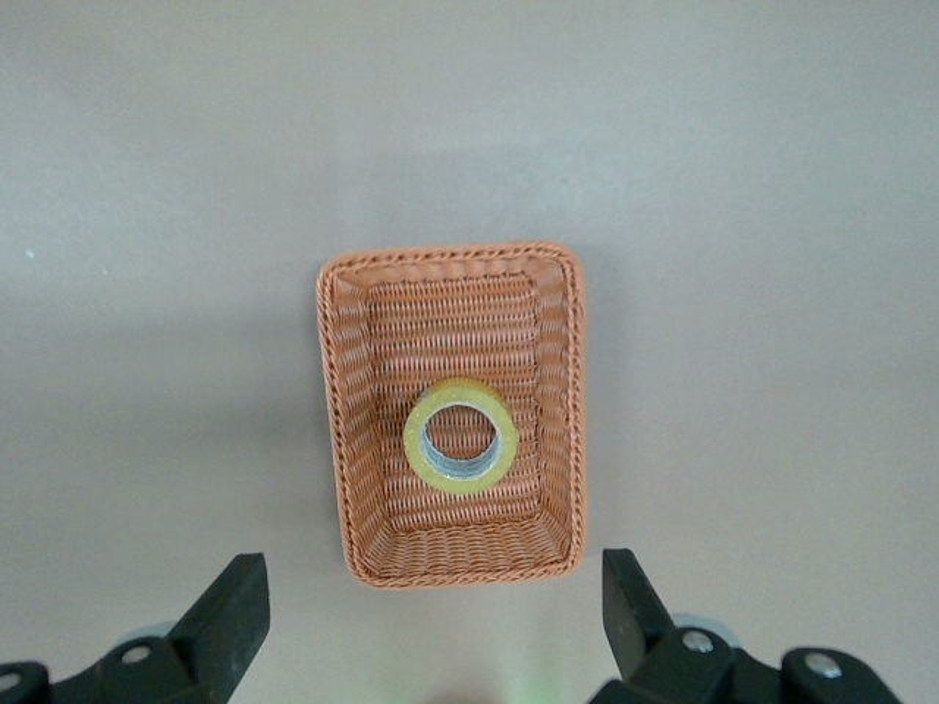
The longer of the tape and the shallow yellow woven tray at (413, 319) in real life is the shallow yellow woven tray.
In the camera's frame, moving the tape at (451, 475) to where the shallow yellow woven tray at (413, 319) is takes 39mm left, 160mm up and 0mm back.
